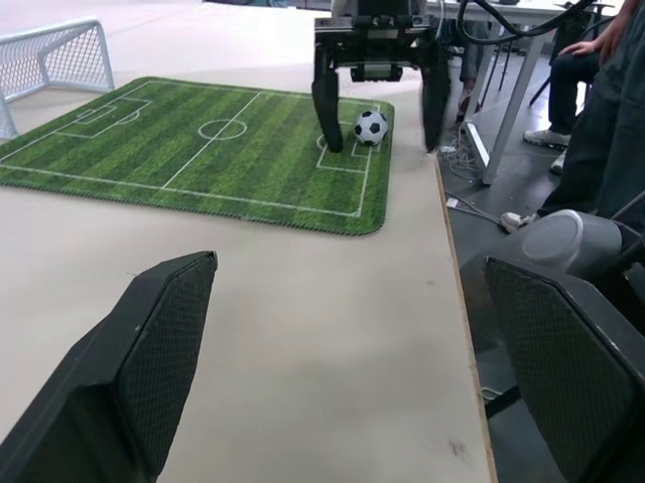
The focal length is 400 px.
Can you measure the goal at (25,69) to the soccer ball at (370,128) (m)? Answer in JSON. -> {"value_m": 0.289}
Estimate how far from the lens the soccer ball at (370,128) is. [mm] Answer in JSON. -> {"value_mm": 264}
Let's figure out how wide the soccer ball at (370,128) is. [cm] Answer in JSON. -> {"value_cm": 2.2}
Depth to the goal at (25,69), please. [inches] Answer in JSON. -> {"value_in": 12.6}
